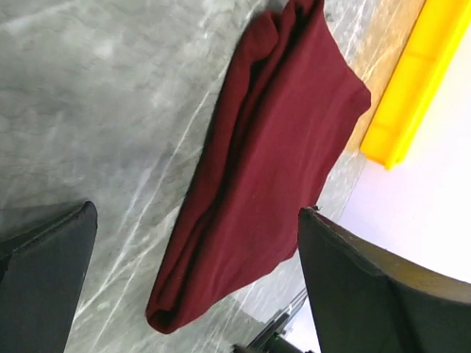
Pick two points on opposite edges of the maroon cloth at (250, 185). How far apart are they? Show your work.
Physical span ≈ 20.3 cm
Edges: (186, 323), (326, 27)
Apparent span = √((326 - 186)² + (323 - 27)²) = 327 px
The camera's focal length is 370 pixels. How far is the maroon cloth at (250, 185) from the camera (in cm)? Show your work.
Distance = focal length · physical span / apparent span = 370 · 20.3 / 327 = 23.0 cm
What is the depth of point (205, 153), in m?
0.208
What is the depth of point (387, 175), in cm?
82.1
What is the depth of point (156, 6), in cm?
13.6
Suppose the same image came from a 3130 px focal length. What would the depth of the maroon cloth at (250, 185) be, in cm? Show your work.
Distance = focal length · physical span / apparent span = 3130 · 20.3 / 327 = 194.3 cm
